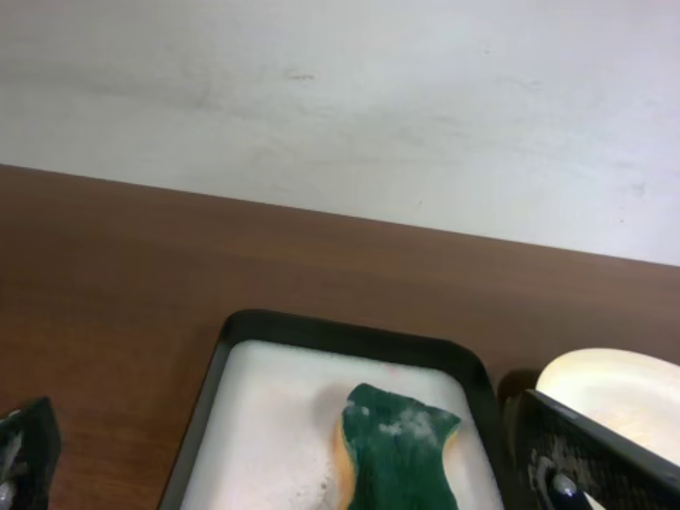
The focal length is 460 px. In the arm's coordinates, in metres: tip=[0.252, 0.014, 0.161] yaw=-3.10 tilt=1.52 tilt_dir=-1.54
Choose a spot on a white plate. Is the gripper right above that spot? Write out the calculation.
White plate: pixel (645, 397)
Going straight down, the gripper lands: below the picture
Error right in the picture ≈ 0.288 m
Error up in the picture ≈ 0.180 m
Picture right, in the arm's axes = (cos(yaw), sin(yaw)) = (cos(-3.10), sin(-3.10)) = (-0.999, -0.042)
Picture up, in the arm's axes = (-sin(yaw), cos(yaw)) = (0.042, -0.999)
Move = error right × picture right + error up × picture up = 0.288 × (-0.999, -0.042) + 0.180 × (0.042, -0.999) = (-0.280, -0.192) m
New position = tip + move = (0.252, 0.014) + (-0.280, -0.192) = (-0.028, -0.178) m
Distance to move = √((-0.280)² + (-0.192)²) = 0.340 m
Lined up (within 0.02 m)? 0.340 ≥ 0.02, so no
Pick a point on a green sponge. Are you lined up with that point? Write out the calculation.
Green sponge: pixel (393, 431)
Going straight down, the gripper lands: below the picture
Error right in the picture ≈ 0.078 m
Error up in the picture ≈ 0.116 m
Picture right, in the arm's axes = (cos(yaw), sin(yaw)) = (cos(-3.10), sin(-3.10)) = (-0.999, -0.042)
Picture up, in the arm's axes = (-sin(yaw), cos(yaw)) = (0.042, -0.999)
Move = error right × picture right + error up × picture up = 0.078 × (-0.999, -0.042) + 0.116 × (0.042, -0.999) = (-0.073, -0.119) m
New position = tip + move = (0.252, 0.014) + (-0.073, -0.119) = (0.179, -0.105) m
Distance to move = √((-0.073)² + (-0.119)²) = 0.140 m
Lined up (within 0.02 m)? 0.140 ≥ 0.02, so no
